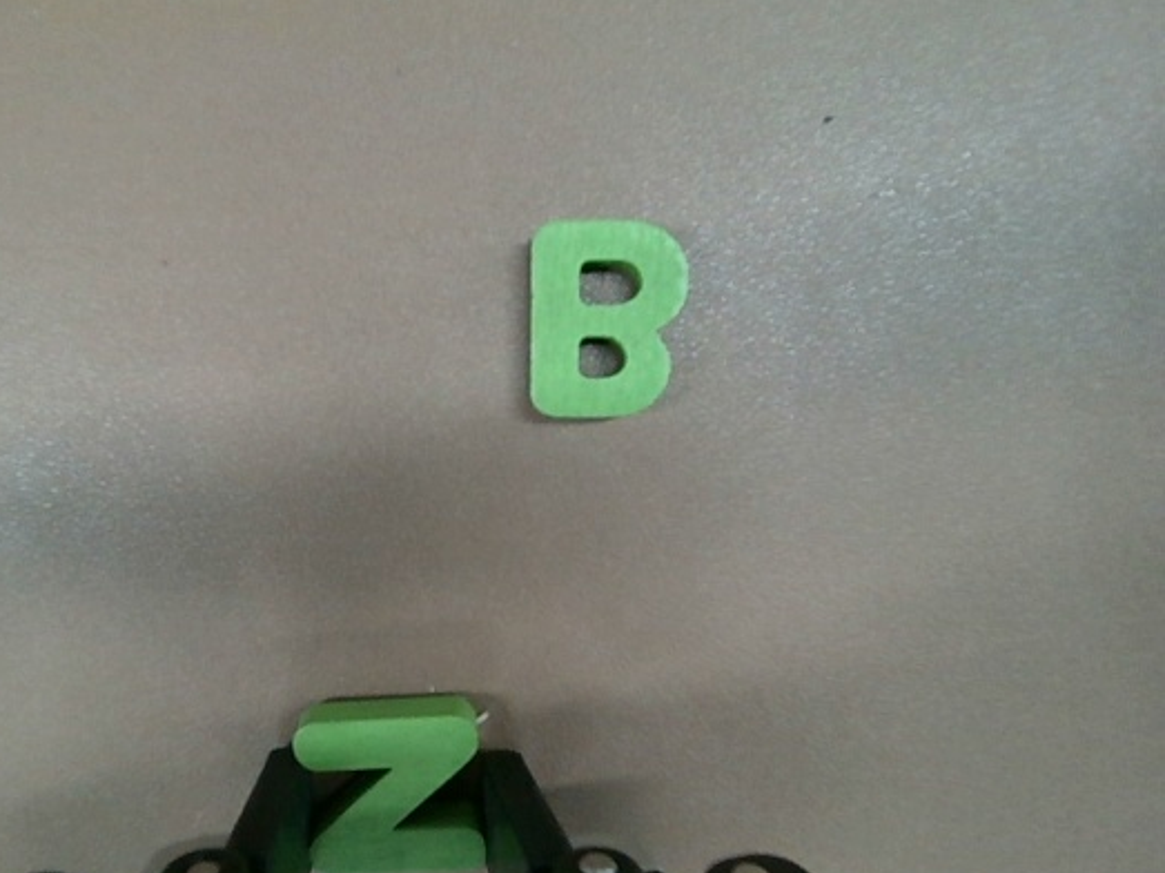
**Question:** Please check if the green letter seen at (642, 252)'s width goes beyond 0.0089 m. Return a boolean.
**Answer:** true

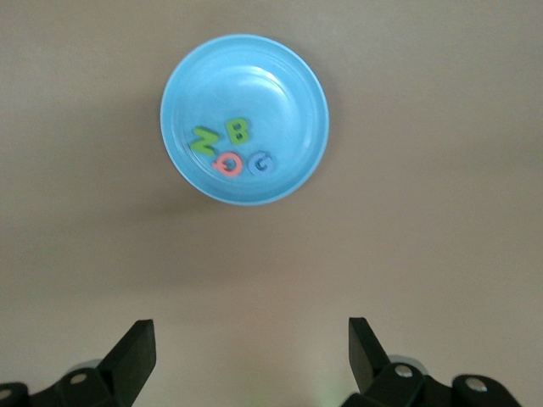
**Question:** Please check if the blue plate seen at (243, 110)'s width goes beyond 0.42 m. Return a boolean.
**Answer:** false

